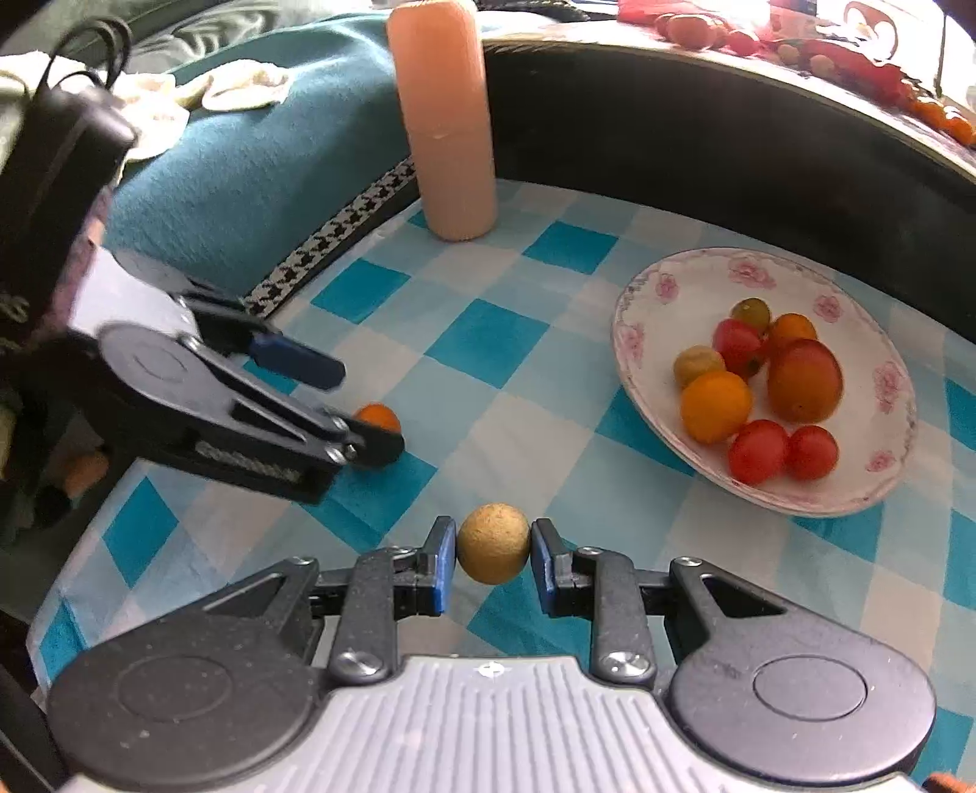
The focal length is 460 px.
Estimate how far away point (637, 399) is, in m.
0.191
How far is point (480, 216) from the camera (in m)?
0.318
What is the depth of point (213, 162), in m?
0.211
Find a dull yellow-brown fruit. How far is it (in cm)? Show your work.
Position in the image: (493, 551)
Opposite edges: (492, 502), (492, 585)
Apparent size = 585 - 502 = 83 px
Physical size ≈ 2.6 cm
Distance = focal length × physical size / apparent size = 460 × 2.6 / 83 = 14.4 cm
